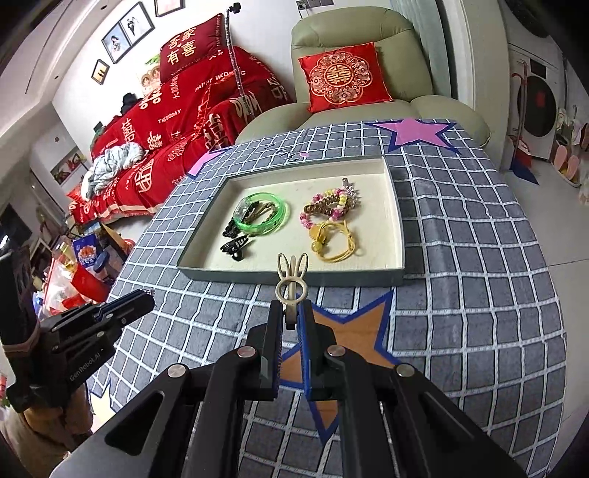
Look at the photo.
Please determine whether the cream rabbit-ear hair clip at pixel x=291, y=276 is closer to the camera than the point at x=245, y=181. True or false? true
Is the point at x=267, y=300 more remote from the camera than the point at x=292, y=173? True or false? false
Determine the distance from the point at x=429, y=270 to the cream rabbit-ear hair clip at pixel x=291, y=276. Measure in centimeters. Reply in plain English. My estimate is 16.9 cm.
